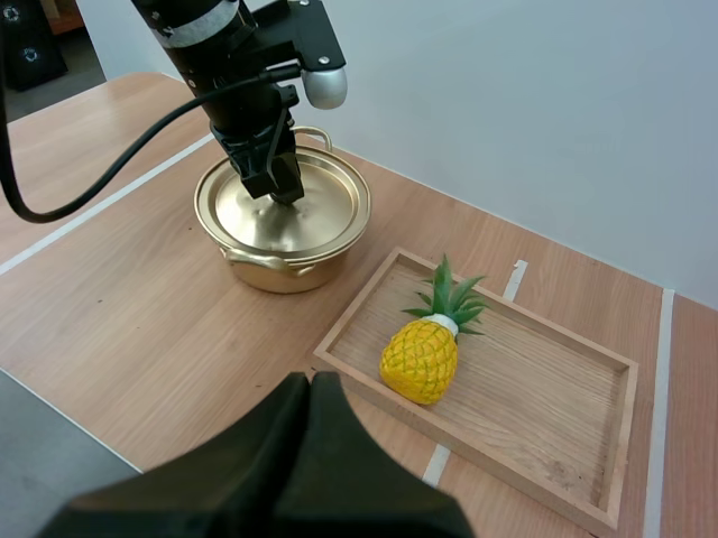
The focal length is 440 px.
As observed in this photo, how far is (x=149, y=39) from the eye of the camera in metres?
0.663

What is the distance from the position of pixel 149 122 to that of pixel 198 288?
31.8 cm

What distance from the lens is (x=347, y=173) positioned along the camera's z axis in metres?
0.462

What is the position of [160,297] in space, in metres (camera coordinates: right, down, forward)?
(-0.196, 0.024, 0.423)

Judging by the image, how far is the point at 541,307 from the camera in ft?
1.532

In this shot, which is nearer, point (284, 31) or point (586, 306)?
point (284, 31)

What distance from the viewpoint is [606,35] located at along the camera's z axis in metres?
0.383

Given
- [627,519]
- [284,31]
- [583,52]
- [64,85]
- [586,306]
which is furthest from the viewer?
[64,85]

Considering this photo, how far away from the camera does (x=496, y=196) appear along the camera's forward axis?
543 mm

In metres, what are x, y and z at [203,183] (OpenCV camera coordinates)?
(-0.157, -0.088, 0.431)

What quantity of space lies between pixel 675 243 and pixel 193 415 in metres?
0.512

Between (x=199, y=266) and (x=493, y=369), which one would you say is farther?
(x=199, y=266)

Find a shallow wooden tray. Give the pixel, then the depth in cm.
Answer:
[539, 377], 40.2 cm

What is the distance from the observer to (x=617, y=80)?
400 mm

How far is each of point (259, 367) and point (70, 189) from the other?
33.1cm

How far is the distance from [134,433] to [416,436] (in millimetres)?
225

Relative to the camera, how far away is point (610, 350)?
1.349 feet

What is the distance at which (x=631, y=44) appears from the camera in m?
0.379

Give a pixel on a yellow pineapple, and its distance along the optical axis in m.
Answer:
(420, 361), 0.334 m
